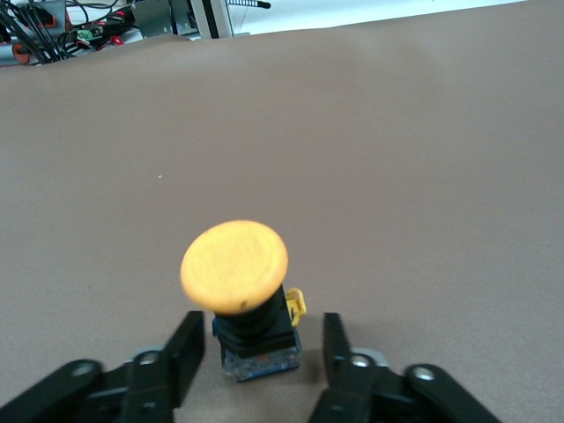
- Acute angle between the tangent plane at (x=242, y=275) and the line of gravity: 88°
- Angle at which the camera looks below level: 46°
